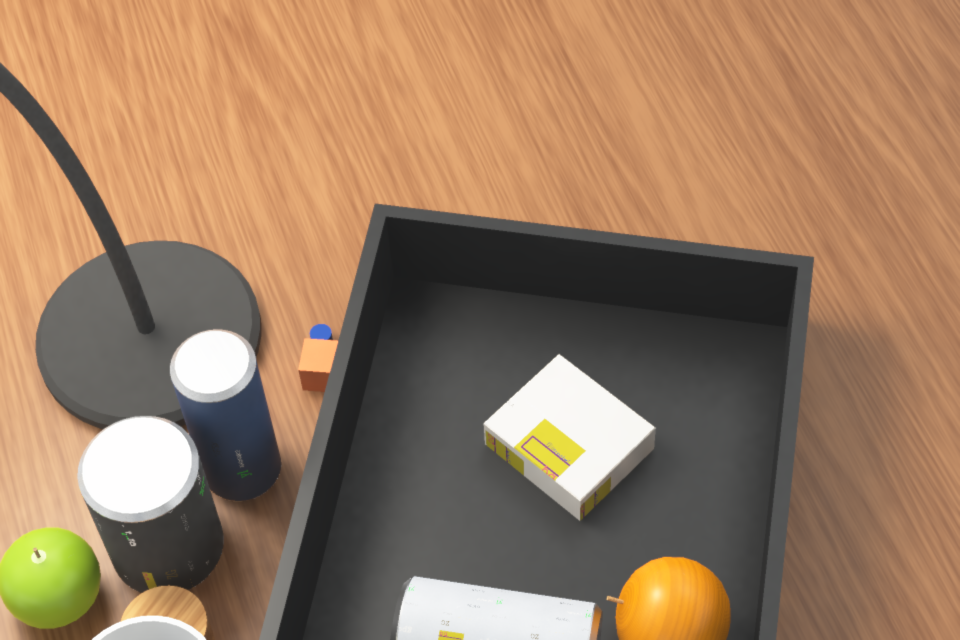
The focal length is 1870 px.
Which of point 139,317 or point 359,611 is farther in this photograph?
point 139,317

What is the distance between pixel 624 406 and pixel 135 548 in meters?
0.330

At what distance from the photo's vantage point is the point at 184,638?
1089mm

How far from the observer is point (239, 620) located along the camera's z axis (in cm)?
119.8

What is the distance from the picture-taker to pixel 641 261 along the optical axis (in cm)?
127.1

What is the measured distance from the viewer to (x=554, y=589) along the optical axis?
3.933 ft

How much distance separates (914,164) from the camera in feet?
4.541

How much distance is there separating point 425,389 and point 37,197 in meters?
0.342

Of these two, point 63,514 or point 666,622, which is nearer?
point 666,622

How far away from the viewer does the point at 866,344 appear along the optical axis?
1.298 metres

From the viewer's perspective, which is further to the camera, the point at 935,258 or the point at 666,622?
the point at 935,258

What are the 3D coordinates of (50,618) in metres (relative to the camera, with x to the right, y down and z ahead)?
(-0.267, 0.186, 1.165)

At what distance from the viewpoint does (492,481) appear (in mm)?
1244

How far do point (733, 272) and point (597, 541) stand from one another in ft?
0.672

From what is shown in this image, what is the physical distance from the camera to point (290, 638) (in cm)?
114.8

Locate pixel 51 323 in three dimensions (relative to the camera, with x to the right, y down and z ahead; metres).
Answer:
(-0.300, 0.002, 1.311)

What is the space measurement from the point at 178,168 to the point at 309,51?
14.7 cm
